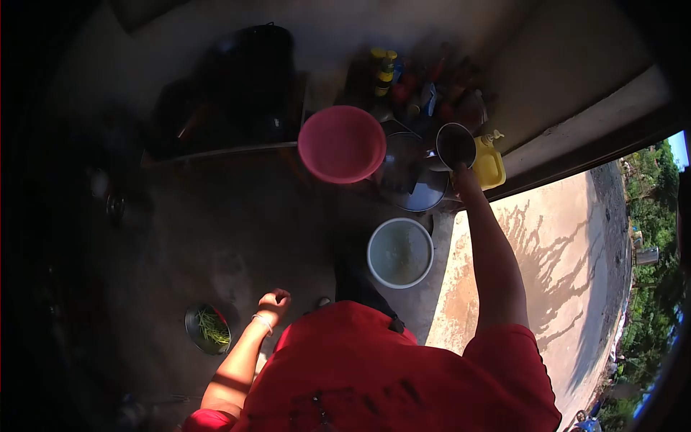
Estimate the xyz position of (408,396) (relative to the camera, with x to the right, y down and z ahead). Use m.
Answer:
(0.049, 0.172, 0.163)

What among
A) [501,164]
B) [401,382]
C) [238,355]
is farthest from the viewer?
[501,164]

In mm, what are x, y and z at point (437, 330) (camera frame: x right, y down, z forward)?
(569, 776, 1365)

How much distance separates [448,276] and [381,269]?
0.661 m

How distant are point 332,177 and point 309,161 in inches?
3.51

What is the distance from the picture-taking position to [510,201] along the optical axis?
1.703 meters

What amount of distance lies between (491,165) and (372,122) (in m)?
0.419

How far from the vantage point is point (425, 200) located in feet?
2.723

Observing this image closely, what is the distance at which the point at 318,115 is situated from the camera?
64.1 centimetres

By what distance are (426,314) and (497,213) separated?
43.55 inches

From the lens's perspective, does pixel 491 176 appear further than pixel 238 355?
Yes

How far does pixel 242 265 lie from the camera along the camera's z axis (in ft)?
4.116

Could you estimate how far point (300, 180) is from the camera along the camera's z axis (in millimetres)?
1547

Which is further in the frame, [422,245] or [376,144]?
[422,245]

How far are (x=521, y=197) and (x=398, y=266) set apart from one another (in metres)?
1.638

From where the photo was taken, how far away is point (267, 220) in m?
1.415

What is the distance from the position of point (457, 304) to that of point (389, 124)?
1.300 meters

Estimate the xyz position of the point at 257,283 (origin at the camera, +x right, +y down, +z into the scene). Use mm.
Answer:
(-663, 406, 1316)

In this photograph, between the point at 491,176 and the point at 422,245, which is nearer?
the point at 491,176

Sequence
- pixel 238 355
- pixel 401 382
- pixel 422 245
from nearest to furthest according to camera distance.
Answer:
pixel 401 382, pixel 238 355, pixel 422 245

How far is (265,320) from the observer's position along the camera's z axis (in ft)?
1.375

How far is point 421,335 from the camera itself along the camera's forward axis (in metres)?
1.332

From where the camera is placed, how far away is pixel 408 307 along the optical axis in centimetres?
135.8
